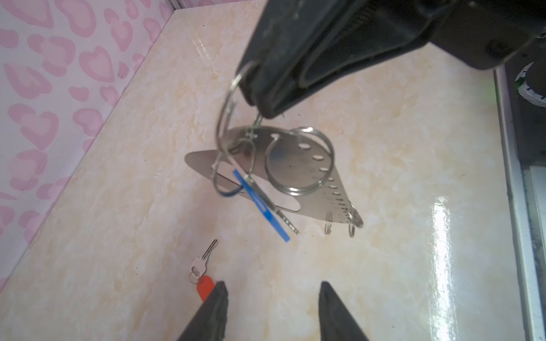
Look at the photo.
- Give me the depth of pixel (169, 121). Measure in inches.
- Pixel (169, 121) has a depth from the camera of 17.0 inches.
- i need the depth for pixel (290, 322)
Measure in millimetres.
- Seen from the camera, pixel (290, 322) lies at a depth of 244 millimetres.
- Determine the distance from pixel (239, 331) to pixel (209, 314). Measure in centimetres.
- Between pixel (239, 331) and pixel (209, 314), the distance is 22.3 centimetres.
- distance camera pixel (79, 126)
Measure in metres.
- Pixel (79, 126) appears at a camera distance of 0.473 metres.
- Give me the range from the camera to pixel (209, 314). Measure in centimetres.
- The distance from the camera to pixel (209, 314) is 7.3 centimetres.
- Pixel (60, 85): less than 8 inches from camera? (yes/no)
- no
